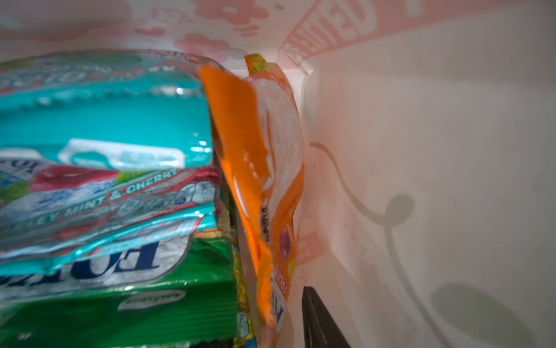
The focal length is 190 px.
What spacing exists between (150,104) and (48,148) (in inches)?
1.18

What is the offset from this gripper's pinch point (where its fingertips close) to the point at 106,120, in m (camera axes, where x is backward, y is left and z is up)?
(0.042, 0.042, 0.067)

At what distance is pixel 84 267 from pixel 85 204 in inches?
1.01

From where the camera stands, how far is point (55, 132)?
5.2 cm

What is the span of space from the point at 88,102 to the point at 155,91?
0.018 m

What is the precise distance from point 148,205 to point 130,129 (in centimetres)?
4.2

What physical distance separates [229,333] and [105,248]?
0.203 ft

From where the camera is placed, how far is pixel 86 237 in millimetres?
80

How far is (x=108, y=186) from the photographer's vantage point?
91 millimetres

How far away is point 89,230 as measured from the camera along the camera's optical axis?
8.1 centimetres

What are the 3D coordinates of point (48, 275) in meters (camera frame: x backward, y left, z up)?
(-0.082, 0.092, -0.034)

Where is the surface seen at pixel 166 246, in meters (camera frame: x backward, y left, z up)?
(-0.090, 0.047, -0.026)

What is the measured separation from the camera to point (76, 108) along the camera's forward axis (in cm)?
5.2

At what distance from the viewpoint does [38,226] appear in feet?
0.264

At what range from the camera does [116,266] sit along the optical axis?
8.5 cm

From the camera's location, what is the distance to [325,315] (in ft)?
0.240

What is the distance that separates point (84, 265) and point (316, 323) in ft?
0.324

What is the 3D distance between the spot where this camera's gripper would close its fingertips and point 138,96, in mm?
91

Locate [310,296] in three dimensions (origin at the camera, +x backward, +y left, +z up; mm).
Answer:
(-84, -19, -44)

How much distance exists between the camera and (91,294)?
8.1 centimetres
